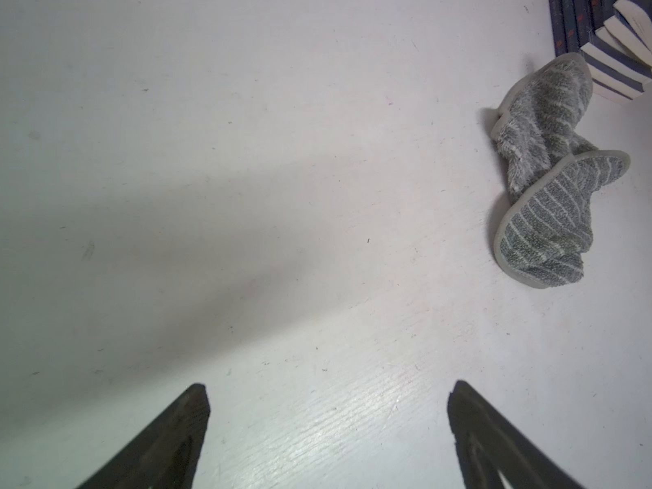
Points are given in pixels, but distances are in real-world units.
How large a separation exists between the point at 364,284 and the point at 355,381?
0.195 feet

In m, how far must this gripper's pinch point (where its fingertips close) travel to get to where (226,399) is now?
0.09

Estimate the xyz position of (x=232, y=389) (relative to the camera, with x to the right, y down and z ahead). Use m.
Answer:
(-0.052, 0.077, 0.156)

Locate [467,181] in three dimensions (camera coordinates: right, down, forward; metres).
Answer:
(0.125, -0.052, 0.240)

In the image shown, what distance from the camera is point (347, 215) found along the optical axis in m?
0.19

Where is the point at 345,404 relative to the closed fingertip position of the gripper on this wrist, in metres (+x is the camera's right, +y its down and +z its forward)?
(0.011, 0.046, 0.080)

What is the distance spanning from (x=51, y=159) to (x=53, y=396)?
0.354 ft

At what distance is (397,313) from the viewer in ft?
0.65

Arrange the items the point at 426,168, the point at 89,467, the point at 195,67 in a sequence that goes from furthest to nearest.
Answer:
the point at 426,168
the point at 195,67
the point at 89,467

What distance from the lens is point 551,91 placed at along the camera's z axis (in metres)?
0.27

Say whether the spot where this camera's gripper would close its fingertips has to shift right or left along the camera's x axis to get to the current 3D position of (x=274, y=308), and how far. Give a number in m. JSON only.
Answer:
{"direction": "left", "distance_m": 0.033}

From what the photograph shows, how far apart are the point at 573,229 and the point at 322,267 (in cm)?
23.7

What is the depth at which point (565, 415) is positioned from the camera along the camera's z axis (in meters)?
0.24

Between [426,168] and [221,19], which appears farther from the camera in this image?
[426,168]

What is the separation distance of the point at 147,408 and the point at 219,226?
9.5 centimetres

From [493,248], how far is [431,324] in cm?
9.3

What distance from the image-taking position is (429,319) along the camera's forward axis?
0.20 m

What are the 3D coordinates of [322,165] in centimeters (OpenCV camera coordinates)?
(-0.2, -5.2, 19.3)

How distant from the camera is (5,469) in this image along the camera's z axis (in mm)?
122

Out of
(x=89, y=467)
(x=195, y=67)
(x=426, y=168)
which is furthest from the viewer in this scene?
(x=426, y=168)

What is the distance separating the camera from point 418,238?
0.21 m

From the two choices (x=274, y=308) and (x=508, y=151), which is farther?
(x=508, y=151)

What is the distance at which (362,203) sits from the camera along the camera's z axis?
0.20 metres

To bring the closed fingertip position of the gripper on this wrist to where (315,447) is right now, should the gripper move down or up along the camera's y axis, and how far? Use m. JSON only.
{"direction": "down", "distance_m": 0.065}

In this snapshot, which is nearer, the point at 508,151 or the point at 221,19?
the point at 221,19

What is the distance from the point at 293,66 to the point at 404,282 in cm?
16.7

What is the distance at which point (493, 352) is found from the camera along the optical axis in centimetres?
22.1
